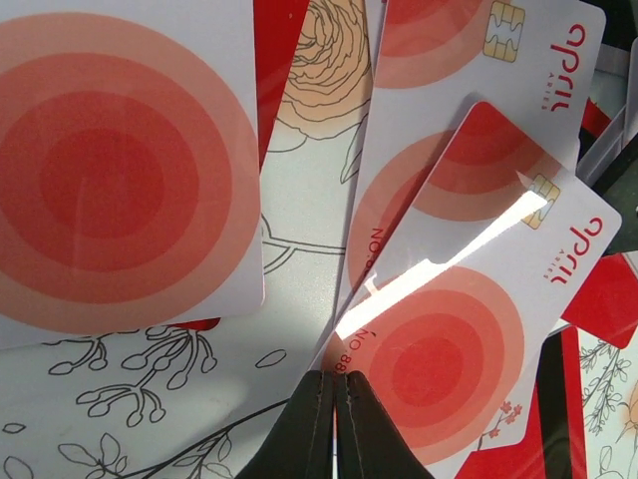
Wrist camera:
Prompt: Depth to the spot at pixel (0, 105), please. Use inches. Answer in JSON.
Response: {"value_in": 2.6}

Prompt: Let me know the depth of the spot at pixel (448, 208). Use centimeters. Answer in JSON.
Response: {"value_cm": 9.6}

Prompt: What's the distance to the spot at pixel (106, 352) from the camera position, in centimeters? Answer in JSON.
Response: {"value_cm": 8.1}

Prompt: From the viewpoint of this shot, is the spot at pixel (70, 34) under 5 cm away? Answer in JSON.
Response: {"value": false}

